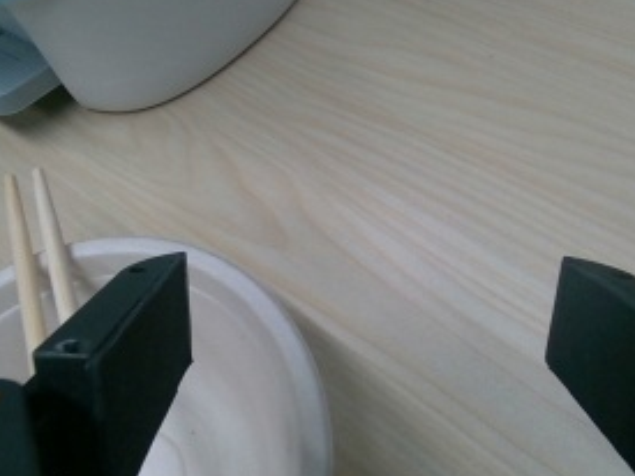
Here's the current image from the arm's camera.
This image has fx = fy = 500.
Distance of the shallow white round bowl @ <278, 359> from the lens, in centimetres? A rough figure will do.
13 centimetres
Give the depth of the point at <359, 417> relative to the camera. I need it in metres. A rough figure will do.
0.16 metres
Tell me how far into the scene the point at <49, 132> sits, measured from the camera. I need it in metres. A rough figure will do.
0.25 metres
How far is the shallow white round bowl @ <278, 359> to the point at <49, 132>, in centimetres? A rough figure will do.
19 centimetres
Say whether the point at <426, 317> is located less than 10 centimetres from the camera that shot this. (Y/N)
N
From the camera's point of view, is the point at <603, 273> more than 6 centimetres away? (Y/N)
Y
